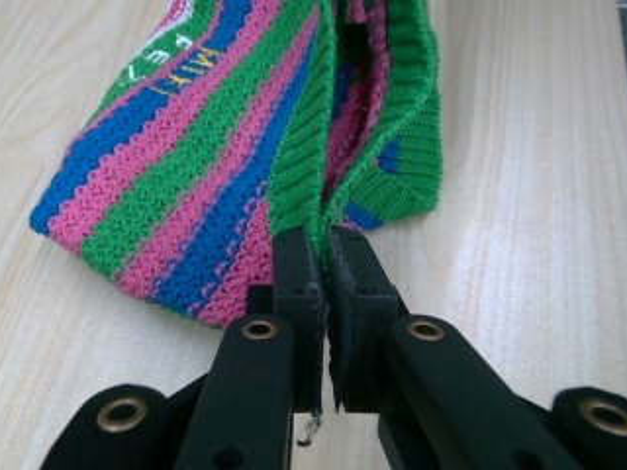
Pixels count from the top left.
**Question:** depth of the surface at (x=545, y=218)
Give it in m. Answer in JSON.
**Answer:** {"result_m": 0.156}

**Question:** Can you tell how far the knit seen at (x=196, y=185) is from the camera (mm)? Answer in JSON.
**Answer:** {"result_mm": 143}

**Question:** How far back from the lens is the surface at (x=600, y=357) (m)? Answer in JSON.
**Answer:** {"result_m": 0.136}

